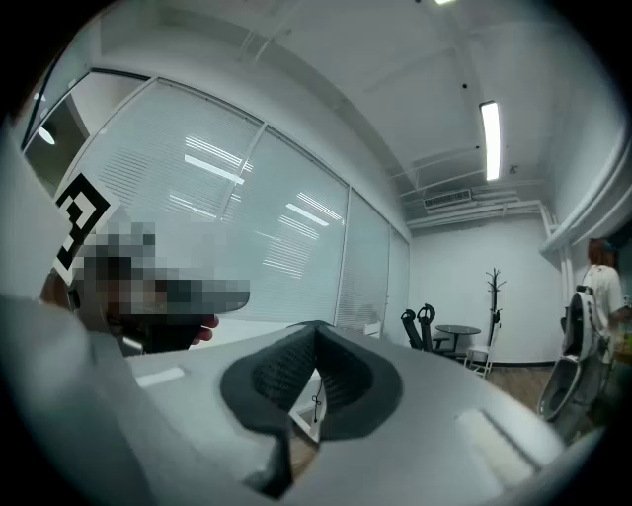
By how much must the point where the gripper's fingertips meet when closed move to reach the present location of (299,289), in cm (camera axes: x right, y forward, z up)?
(-12.7, 100.7, -22.6)

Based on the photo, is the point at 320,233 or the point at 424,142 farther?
the point at 424,142

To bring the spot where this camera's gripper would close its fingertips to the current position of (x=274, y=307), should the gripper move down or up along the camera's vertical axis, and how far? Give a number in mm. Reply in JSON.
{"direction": "down", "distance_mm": 324}

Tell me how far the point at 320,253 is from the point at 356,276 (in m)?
0.580

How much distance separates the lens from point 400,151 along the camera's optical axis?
6.697 feet

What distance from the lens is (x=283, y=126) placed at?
1.126m

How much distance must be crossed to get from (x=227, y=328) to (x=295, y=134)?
5.424 ft

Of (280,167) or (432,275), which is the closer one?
(280,167)

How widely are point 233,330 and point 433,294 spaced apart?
331.3cm

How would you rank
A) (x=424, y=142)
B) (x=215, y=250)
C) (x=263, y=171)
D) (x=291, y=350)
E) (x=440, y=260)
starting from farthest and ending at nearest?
(x=440, y=260)
(x=424, y=142)
(x=263, y=171)
(x=215, y=250)
(x=291, y=350)

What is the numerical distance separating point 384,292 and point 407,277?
46.61 inches

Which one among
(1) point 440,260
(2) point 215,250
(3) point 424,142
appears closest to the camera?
(2) point 215,250

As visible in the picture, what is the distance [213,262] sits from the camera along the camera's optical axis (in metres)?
0.748

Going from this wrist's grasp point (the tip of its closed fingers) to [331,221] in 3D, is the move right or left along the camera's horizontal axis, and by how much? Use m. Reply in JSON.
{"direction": "right", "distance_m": 0.143}

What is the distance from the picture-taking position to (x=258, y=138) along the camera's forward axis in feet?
3.166

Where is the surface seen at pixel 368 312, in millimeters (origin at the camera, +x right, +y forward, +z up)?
(639, 1718, -747)

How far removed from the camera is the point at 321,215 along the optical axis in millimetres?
1336

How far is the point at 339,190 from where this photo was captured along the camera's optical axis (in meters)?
1.559

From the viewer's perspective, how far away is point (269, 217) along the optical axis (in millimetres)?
1001

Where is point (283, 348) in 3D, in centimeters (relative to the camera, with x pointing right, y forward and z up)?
(-1.9, 7.5, -5.4)

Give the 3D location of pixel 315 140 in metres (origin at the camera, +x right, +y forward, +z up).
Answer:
(-0.018, 1.373, 1.194)

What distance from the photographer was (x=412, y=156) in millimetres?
2052

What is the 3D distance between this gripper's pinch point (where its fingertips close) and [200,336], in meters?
0.111

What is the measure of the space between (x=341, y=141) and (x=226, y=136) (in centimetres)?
144.4

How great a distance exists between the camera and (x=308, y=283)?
1.175 meters

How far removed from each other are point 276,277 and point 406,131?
2674 mm

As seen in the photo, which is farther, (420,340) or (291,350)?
(420,340)
